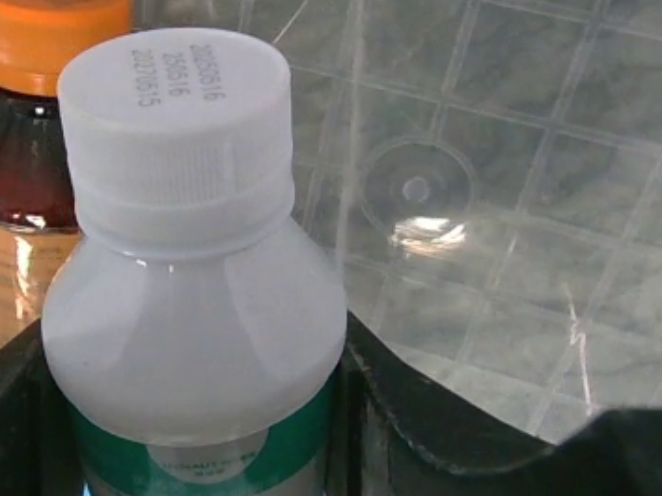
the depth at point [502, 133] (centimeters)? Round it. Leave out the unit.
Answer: 16
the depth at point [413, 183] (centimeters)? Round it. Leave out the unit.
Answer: 16
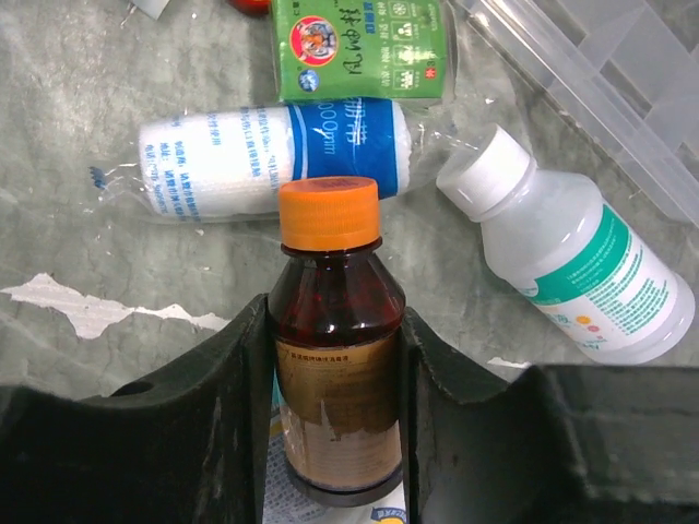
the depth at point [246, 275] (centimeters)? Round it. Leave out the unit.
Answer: 16
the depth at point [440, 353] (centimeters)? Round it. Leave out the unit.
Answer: 10
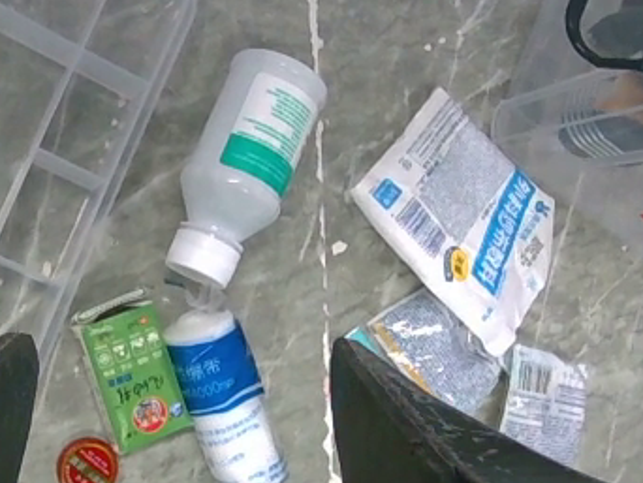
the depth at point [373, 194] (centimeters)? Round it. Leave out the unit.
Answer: 36
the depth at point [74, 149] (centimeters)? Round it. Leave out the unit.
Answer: 31
